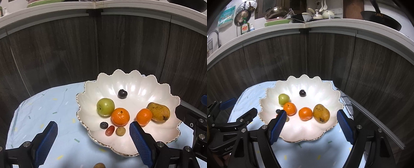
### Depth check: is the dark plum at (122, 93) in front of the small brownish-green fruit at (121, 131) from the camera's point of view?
nope

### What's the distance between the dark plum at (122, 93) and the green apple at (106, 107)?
about 3.6 inches

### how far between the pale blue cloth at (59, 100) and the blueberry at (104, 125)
about 7.2 inches

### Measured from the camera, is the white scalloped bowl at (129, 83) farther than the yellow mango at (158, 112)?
yep

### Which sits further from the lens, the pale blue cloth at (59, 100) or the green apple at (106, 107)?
the pale blue cloth

